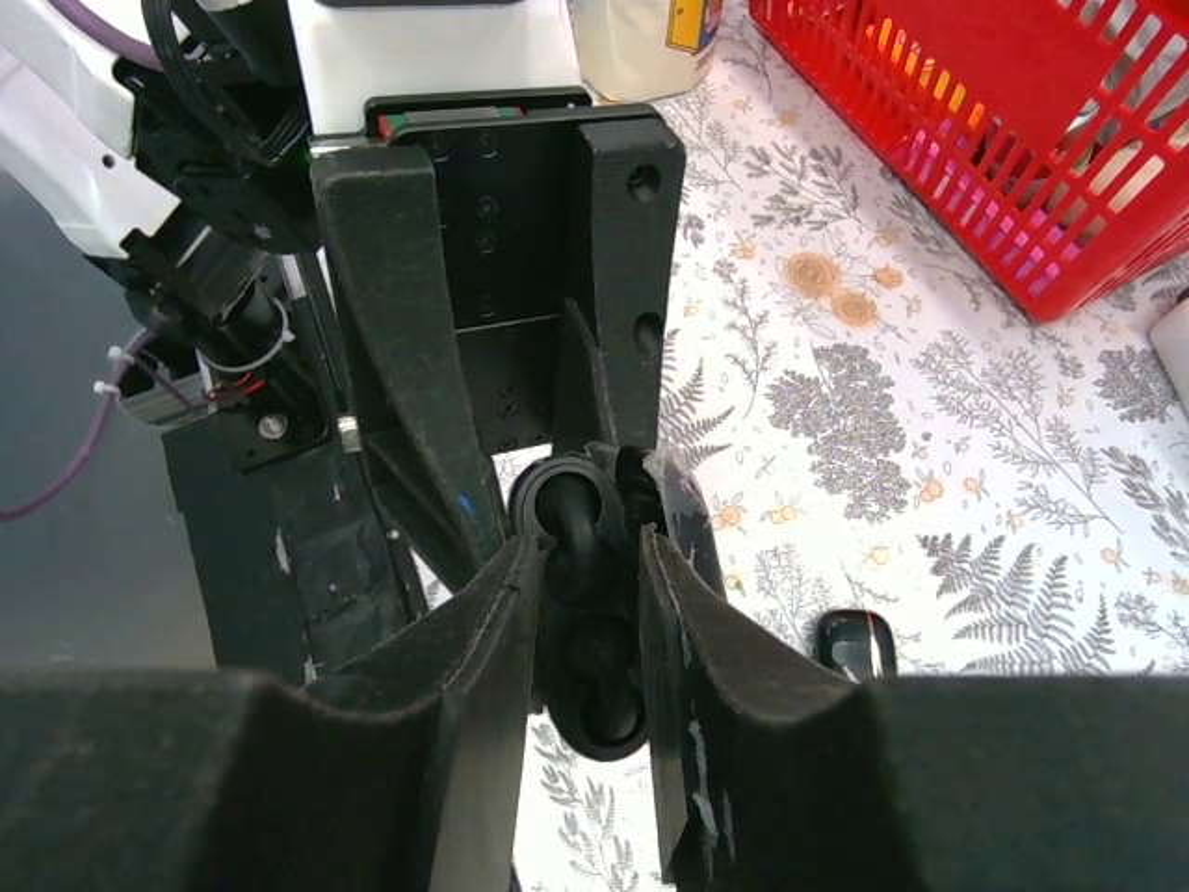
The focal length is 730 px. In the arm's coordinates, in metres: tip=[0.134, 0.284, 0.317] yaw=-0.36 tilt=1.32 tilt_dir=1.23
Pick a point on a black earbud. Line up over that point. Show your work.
Black earbud: at (582, 530)
Spot straight below the gripper: (590, 560)
Gap right in the image ~ -0.001 m
Gap up in the image ~ 0.006 m
Image right, in the arm's axes = (cos(yaw), sin(yaw)) = (cos(-0.36), sin(-0.36)) = (0.936, -0.352)
Image up, in the arm's axes = (-sin(yaw), cos(yaw)) = (0.352, 0.936)
Move = gap right * image right + gap up * image up = -0.001 * (0.936, -0.352) + 0.006 * (0.352, 0.936) = (0.001, 0.006) m
New position = tip + move = (0.134, 0.284) + (0.001, 0.006) = (0.135, 0.290) m
Distance to move = sqrt(0.001**2 + 0.006**2) = 0.006 m
Lined up already (within 0.02 m)? 0.006 < 0.02, so yes
